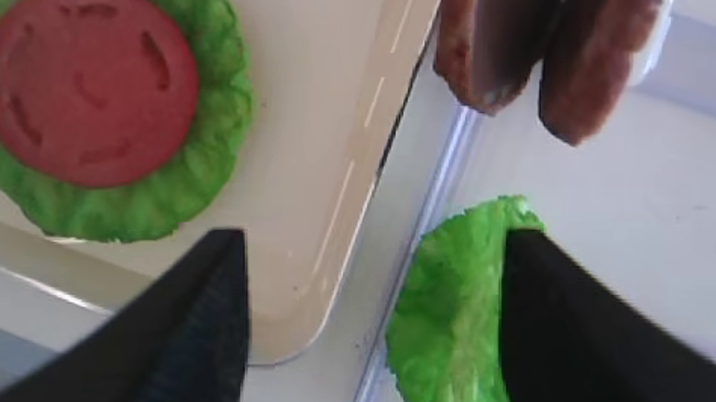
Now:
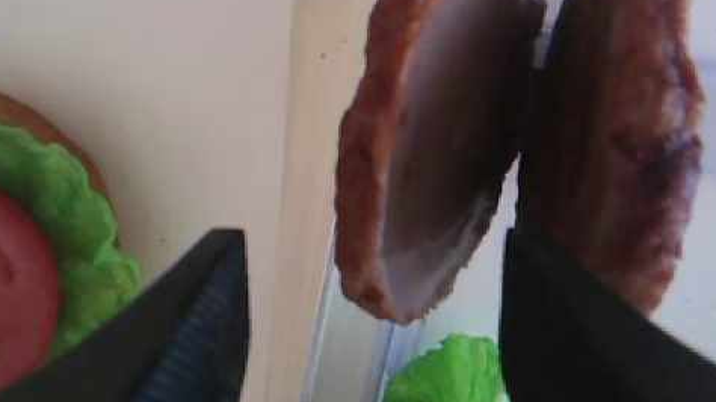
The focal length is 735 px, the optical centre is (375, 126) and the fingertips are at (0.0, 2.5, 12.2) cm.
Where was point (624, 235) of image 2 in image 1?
out of view
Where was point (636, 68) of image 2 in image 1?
out of view
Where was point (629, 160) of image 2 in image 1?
out of view
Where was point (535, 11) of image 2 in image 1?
out of view
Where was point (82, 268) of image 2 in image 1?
[213, 96]
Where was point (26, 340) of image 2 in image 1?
[162, 140]
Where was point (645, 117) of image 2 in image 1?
out of view
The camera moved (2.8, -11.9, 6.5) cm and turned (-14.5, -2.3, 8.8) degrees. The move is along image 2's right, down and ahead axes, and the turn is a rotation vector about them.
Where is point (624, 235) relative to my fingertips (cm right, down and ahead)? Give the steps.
Same point in image 1: out of view, so can't triangulate
Depth by eye ≈ 12.4 cm
Right of the camera = (x − centre x) × depth / focal length = (624 − 375) × 12.4 / 735 = 4.2 cm
Down from the camera = (y − centre y) × depth / focal length = (235 − 126) × 12.4 / 735 = 1.8 cm
From the fingertips = (right, down, depth) − fingertips = (4.2, 1.8, 12.4) − (0.0, 2.5, 12.2) = (4.2, -0.7, 0.2) cm
Is that point where the fingertips would close? maybe
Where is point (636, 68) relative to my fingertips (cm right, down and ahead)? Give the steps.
Same point in image 1: out of view, so can't triangulate
Depth by eye ≈ 12.7 cm
Right of the camera = (x − centre x) × depth / focal length = (636 − 375) × 12.7 / 735 = 4.5 cm
Down from the camera = (y − centre y) × depth / focal length = (68 − 126) × 12.7 / 735 = -1.0 cm
From the fingertips = (right, down, depth) − fingertips = (4.5, -1.0, 12.7) − (0.0, 2.5, 12.2) = (4.5, -3.5, 0.5) cm
Is that point where the fingertips would close? no
